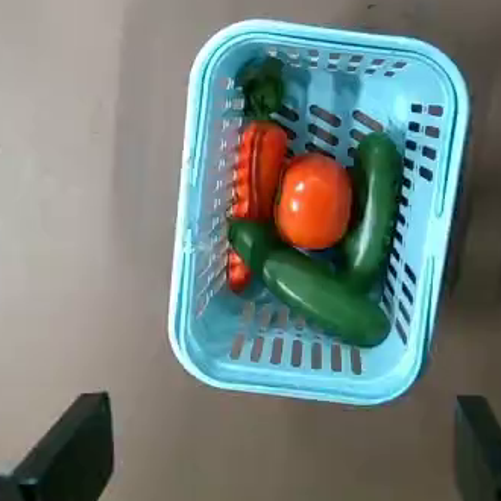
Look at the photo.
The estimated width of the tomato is 6.6 cm.
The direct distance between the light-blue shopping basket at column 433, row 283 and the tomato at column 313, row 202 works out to 12.5 cm.
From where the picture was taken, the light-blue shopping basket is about 43.9 cm away.
